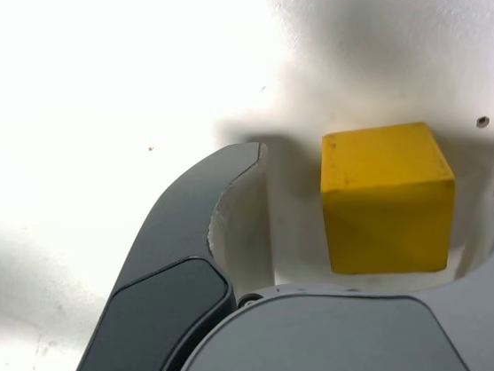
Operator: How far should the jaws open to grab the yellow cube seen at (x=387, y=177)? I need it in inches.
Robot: That'd be about 1.6in.
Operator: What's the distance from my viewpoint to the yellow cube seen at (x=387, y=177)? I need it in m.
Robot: Somewhere near 0.109m.
